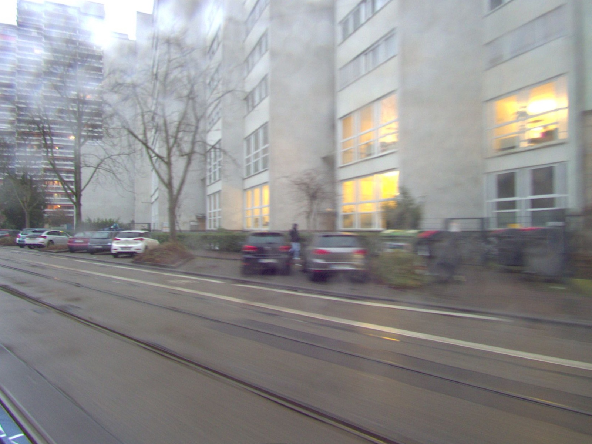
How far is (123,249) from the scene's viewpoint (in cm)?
1897

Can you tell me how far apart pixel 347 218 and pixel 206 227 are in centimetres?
1322

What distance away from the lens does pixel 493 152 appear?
19436 mm

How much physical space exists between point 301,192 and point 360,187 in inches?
162

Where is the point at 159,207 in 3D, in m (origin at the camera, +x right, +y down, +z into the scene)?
(-11.95, -1.20, 31.73)

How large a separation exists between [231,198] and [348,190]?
29.6 feet

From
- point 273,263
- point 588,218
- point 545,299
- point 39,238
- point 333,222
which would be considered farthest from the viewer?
point 39,238

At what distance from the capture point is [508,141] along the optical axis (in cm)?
1900

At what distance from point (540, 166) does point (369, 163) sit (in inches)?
301

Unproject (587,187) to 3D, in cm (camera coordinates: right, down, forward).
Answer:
(996, -117, 1315)

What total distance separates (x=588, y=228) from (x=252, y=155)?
19961 millimetres

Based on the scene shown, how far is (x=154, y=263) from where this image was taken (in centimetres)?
1488

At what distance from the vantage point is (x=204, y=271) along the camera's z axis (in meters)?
13.5

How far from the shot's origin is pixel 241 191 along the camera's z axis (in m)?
27.2

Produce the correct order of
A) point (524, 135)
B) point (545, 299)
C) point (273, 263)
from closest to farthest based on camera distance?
point (545, 299), point (273, 263), point (524, 135)

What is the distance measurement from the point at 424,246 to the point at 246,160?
19188 mm

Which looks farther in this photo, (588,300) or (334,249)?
(334,249)

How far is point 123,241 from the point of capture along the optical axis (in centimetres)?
1909

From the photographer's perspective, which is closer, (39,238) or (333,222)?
(333,222)

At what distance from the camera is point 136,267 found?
15284mm

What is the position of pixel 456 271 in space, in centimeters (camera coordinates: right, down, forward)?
(355, 107, 841)

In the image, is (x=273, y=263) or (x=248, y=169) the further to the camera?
(x=248, y=169)

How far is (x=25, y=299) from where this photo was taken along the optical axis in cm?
773
